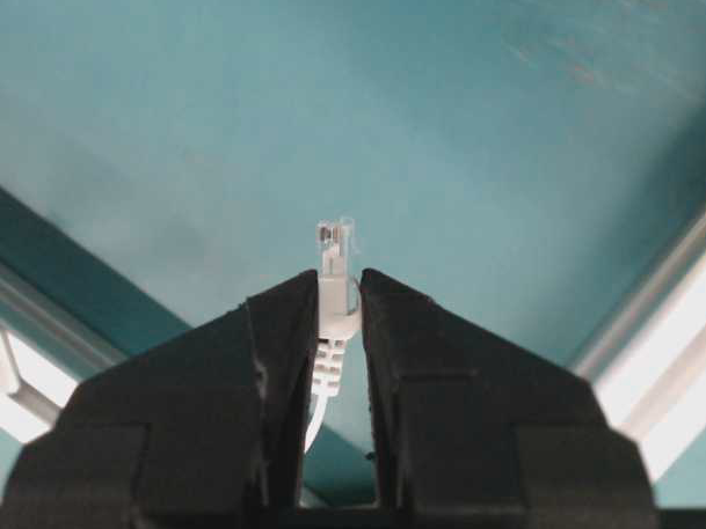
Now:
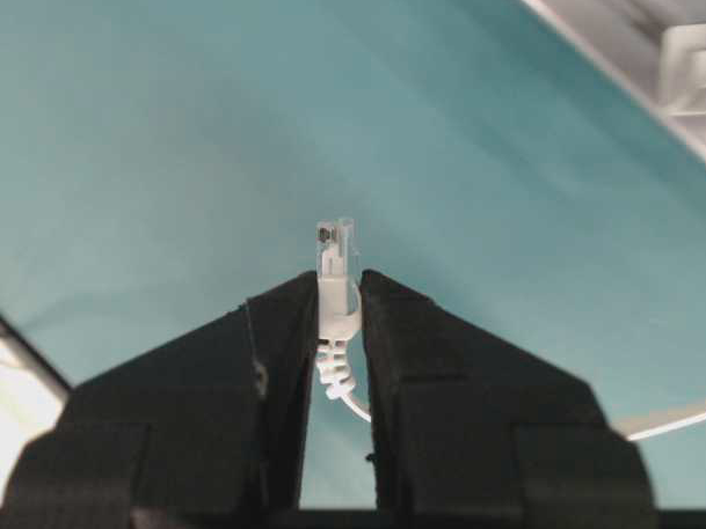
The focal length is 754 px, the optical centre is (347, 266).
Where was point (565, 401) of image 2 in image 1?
on the gripper
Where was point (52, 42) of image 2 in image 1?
out of view
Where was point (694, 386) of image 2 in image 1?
hidden
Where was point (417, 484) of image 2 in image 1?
on the gripper
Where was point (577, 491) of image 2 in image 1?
on the gripper
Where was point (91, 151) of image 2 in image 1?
out of view
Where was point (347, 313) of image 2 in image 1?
moved
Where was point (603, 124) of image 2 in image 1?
out of view
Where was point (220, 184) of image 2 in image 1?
out of view
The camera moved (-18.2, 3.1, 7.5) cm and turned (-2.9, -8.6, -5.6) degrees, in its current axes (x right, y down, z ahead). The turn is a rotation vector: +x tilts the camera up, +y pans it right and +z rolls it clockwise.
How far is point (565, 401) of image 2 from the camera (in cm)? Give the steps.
In image 1: it moves with the camera, so can't triangulate
Estimated depth ≈ 8.2 cm
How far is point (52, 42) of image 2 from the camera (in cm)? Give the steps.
In image 1: out of view, so can't triangulate
Estimated depth ≈ 26.2 cm
